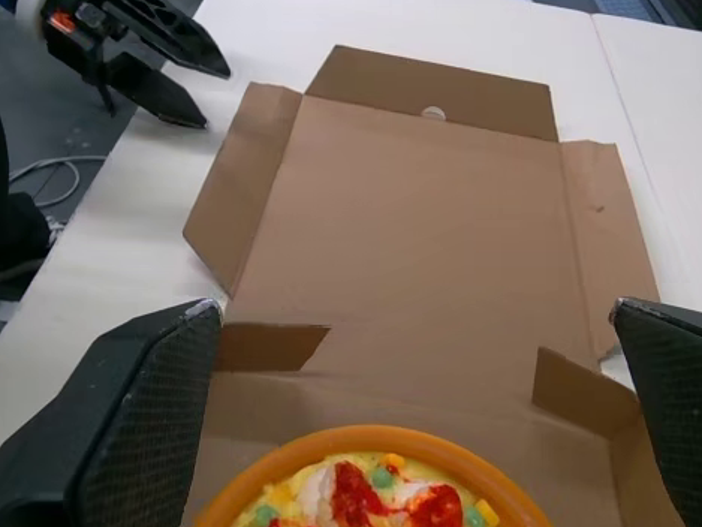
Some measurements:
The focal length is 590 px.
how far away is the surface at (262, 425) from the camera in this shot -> Approximately 28.5 cm.
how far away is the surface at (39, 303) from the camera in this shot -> Approximately 31.5 cm.
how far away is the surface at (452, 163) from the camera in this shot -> Approximately 42.1 cm.
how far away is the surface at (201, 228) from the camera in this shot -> Approximately 34.6 cm.
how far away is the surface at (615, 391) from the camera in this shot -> Approximately 27.3 cm.
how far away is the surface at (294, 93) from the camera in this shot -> Approximately 44.6 cm.
